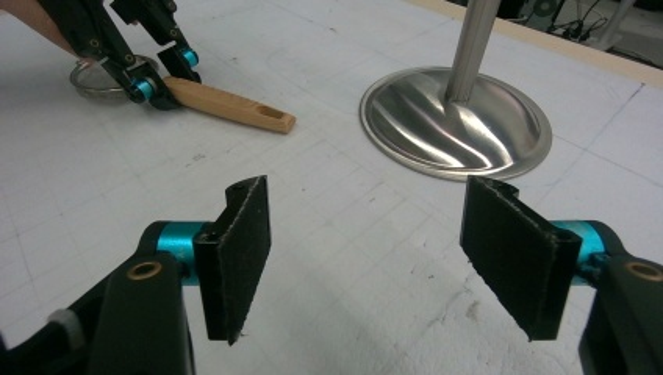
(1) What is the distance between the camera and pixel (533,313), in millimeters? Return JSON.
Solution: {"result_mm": 75}
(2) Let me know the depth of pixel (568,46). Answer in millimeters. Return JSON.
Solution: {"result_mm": 365}
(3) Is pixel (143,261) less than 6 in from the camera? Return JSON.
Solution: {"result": true}
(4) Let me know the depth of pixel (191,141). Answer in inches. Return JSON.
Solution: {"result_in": 10.1}
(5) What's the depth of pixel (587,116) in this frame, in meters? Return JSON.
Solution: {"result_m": 0.270}
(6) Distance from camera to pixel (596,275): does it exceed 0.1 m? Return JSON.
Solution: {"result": false}
